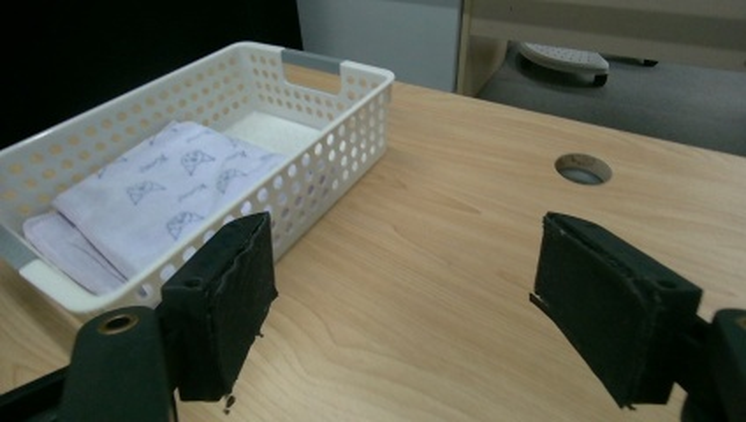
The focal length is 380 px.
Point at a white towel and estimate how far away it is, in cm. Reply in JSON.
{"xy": [138, 206], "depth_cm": 31.0}
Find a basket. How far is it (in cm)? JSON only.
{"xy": [231, 92], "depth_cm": 43.6}
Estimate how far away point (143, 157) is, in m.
0.35
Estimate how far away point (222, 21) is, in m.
1.21
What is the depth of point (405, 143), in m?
0.41
